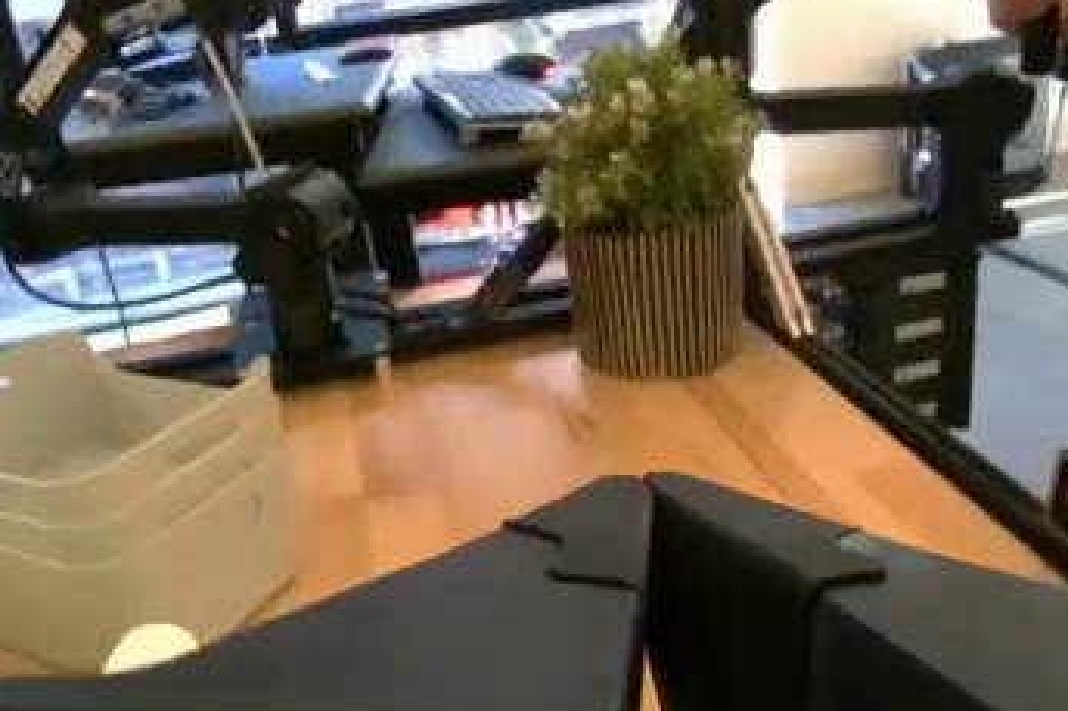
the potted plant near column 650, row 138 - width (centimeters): 15.4
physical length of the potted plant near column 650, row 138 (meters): 0.264
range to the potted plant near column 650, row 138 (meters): 0.772
